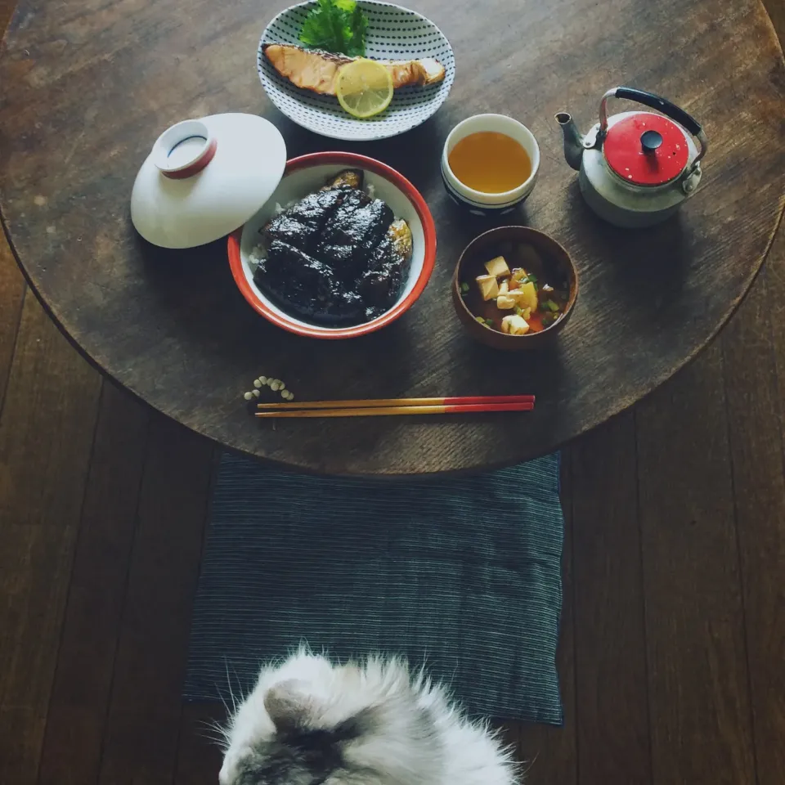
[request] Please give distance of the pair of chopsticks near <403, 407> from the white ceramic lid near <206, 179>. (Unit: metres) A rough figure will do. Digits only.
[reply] 0.24
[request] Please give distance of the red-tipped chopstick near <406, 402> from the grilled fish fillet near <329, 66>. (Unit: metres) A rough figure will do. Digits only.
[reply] 0.31
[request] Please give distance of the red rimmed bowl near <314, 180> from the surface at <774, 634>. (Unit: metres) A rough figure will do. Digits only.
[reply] 0.71
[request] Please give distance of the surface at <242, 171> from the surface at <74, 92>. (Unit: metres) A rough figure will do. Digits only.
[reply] 0.20
